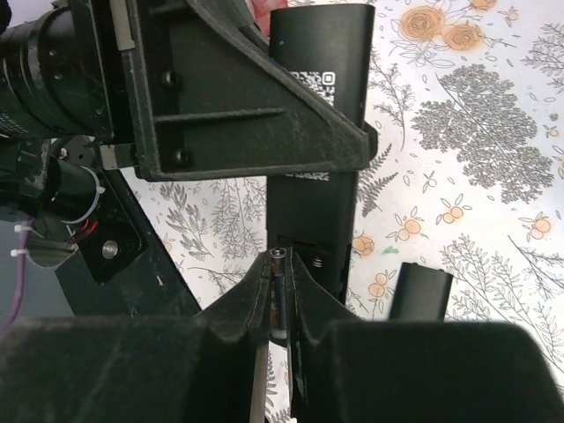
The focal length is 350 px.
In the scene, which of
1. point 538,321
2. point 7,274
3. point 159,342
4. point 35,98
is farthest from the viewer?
point 7,274

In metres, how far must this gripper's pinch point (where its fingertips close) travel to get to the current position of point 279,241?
0.008

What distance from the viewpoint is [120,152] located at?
5.04 inches

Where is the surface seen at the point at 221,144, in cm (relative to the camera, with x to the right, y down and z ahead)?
(-2.4, -2.8, 13.8)

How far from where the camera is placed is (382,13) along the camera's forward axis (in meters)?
0.34

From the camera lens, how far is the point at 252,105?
0.425 feet

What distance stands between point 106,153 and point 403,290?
9.26 inches

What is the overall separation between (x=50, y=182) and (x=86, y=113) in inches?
8.51

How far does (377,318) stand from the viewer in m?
0.28

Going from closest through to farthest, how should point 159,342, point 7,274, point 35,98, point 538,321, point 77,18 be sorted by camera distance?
1. point 159,342
2. point 77,18
3. point 35,98
4. point 538,321
5. point 7,274

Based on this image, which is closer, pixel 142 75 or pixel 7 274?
pixel 142 75

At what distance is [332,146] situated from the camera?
12.5 centimetres

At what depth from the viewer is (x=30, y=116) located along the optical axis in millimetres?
167

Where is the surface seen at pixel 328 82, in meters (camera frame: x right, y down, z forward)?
(0.017, -0.048, 0.125)

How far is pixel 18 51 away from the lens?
0.500 feet

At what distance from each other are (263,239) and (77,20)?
22.9cm

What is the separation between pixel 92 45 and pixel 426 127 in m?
0.27

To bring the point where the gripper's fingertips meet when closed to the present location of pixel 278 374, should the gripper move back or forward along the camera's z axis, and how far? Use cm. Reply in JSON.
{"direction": "forward", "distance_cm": 14.5}

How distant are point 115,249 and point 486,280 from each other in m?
0.35

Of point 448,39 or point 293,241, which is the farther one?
point 448,39

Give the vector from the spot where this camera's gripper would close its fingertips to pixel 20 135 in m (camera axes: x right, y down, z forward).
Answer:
(-0.140, -0.063, 0.036)

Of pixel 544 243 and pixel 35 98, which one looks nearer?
pixel 35 98

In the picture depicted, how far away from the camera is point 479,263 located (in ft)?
0.88

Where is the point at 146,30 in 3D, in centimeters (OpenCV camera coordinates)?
(-4.8, -6.6, 12.2)

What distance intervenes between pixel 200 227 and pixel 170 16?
24.0 cm

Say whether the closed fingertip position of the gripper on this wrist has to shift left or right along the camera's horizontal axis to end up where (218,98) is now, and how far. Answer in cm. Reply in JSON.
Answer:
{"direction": "left", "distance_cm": 2.3}

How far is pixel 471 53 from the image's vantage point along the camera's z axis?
1.007 ft
